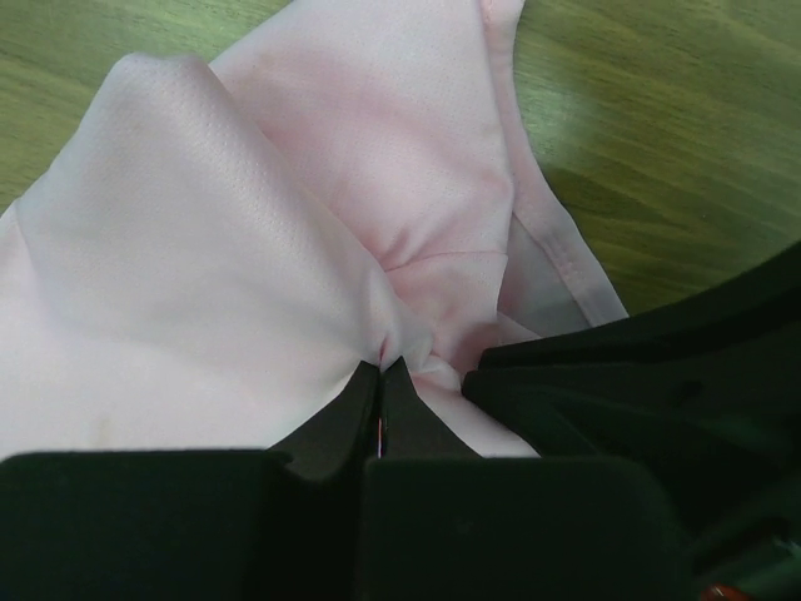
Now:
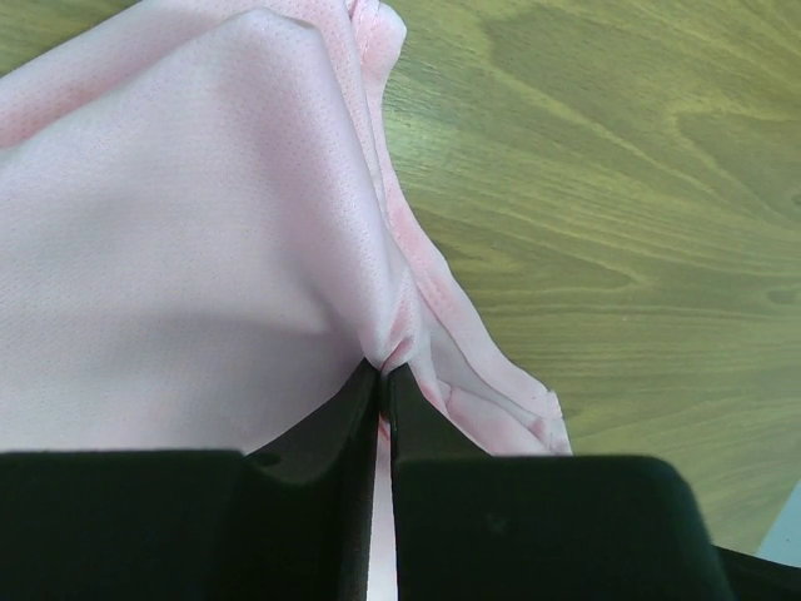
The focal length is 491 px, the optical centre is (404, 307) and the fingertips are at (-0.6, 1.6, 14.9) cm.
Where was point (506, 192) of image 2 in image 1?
[726, 157]
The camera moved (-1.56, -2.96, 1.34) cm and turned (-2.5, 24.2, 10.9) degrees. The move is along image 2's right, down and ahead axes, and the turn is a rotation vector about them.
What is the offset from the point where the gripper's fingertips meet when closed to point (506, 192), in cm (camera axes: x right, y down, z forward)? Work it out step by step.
Match in image 1: (726, 157)
Lens distortion: small
Without the rotation = (726, 157) rotated by (2.5, -24.2, -10.9) degrees = (456, 124)
Shift in y = 124 - 192 = -68 px
Pixels from centre = 124 - 307 = -183 px
Depth = (focal length · move down - pixels from centre · move ahead) / shift = (491 · (-2.96) - (-183) · 1.34) / (-68) = (-1453.36 - (-245.22)) / (-68) = -1208.14 / (-68) = 17.8 cm
Right of the camera = (x - centre x) · depth / focal length = (506 - 404) · 17.8 / 491 = 3.7 cm
Down from the camera = (y - centre y) · depth / focal length = (192 - 307) · 17.8 / 491 = -4.2 cm
From the fingertips = (right, down, depth) - fingertips = (3.7, -4.2, 17.8) - (-0.6, 1.6, 14.9) = (4.3, -5.8, 2.9) cm
Between the fingers? no
